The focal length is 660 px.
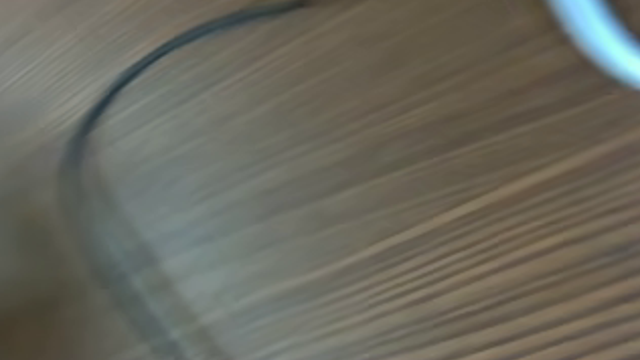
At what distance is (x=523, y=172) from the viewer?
10.63 inches

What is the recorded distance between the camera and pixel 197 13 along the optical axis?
0.298 metres

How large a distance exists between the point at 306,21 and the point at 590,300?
0.160 m

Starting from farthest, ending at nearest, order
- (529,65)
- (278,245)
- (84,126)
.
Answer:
(84,126) > (278,245) > (529,65)

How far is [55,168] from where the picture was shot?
32.7 cm

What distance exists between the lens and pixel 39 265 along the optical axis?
337 mm

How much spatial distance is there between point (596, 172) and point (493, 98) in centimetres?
4.7

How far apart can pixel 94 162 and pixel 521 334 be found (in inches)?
8.34

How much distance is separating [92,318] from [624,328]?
0.801ft

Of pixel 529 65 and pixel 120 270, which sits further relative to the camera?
pixel 120 270

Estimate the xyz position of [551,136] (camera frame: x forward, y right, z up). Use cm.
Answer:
(26.6, 8.8, 1.6)

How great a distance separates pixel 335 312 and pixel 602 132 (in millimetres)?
130

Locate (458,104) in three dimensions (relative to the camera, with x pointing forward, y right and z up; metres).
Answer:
(0.273, 0.054, 0.030)

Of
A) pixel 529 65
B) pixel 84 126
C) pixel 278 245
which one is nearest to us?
pixel 529 65

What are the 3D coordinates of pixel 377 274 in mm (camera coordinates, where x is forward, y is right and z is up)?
(289, 24, -41)

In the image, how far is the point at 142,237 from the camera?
1.043 feet

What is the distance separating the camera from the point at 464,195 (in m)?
0.277

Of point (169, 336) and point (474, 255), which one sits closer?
point (474, 255)

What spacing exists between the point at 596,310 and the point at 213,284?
0.163 metres

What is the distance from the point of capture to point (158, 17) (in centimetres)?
30.3

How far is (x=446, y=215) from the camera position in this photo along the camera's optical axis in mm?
279

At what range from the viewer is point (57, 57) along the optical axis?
320 mm

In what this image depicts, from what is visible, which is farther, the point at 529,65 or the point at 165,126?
the point at 165,126
